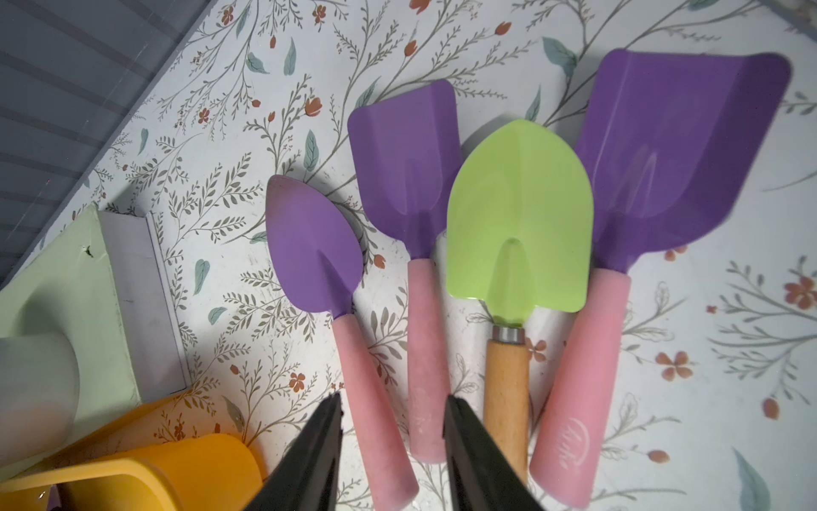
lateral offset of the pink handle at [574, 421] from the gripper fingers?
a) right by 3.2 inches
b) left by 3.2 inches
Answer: a
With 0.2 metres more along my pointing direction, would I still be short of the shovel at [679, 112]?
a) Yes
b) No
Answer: b
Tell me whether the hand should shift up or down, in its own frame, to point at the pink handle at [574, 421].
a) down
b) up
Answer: a
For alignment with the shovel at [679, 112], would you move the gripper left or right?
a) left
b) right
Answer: b
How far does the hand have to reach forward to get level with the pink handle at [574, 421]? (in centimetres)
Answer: 2.3 centimetres
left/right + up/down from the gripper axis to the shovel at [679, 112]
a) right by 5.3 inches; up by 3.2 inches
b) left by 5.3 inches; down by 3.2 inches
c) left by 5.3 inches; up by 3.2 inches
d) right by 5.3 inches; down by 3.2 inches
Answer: a
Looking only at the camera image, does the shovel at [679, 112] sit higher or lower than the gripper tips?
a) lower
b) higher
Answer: b
